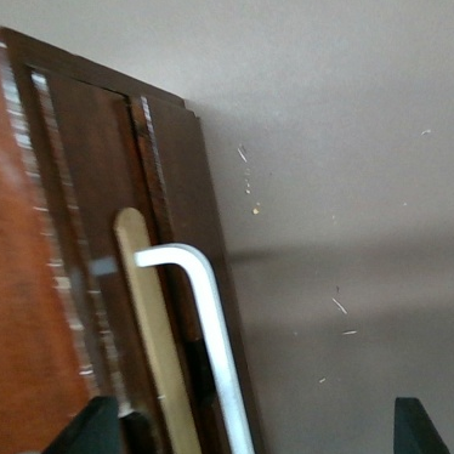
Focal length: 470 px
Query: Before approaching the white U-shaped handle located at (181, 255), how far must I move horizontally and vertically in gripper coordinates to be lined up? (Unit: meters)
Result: 0.037 meters left and 0.047 meters up.
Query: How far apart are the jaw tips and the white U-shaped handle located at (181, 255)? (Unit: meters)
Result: 0.080 meters.
